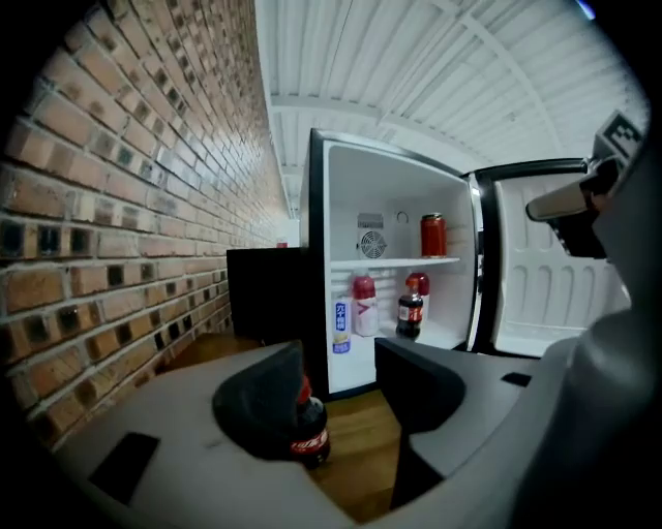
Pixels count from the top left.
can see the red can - Yes
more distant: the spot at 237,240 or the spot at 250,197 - The spot at 250,197
